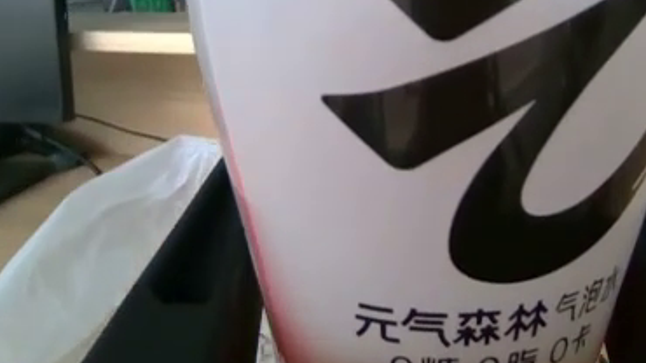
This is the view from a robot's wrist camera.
quick q: the spot at 384,245 farther from cam than the spot at 168,123?
(a) No (b) Yes
a
Estimate the real-world distance between the spot at 28,51 and the spot at 79,313.
(a) 277 mm (b) 100 mm (c) 167 mm
a
Relative to the spot at 540,252, how far back does the spot at 28,51 sit?
(a) 913 mm (b) 1779 mm (c) 468 mm
c
Under 800 mm from the camera, the spot at 79,313?
(a) Yes (b) No
a
